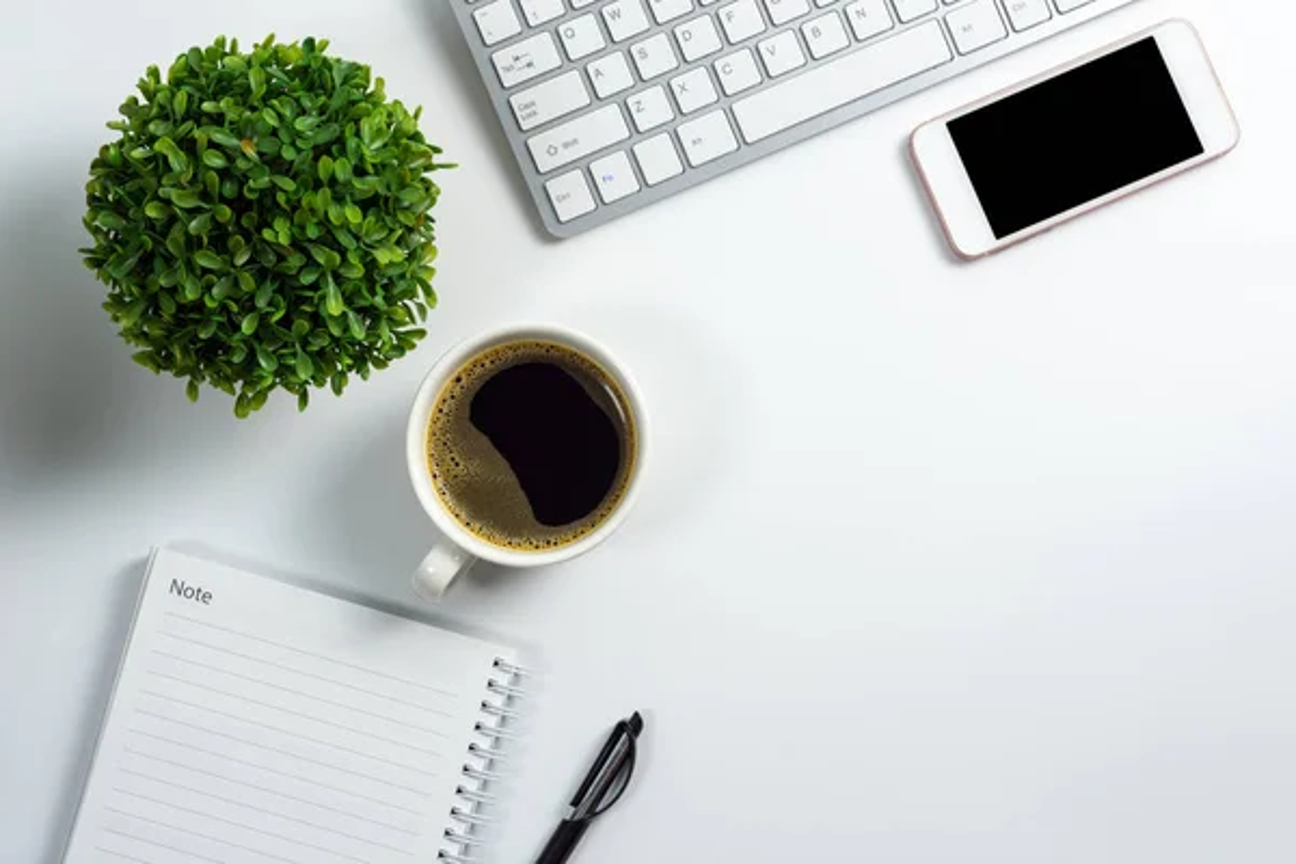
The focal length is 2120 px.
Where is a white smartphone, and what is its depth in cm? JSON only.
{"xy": [1074, 139], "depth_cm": 89.8}
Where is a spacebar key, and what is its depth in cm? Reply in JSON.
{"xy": [843, 81], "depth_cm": 89.7}
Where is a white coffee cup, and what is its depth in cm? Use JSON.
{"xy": [448, 523], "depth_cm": 85.7}
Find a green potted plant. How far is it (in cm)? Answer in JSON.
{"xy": [264, 223], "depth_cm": 79.5}
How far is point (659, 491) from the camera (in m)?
0.913
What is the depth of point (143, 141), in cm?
80.5
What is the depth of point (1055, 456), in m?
0.914
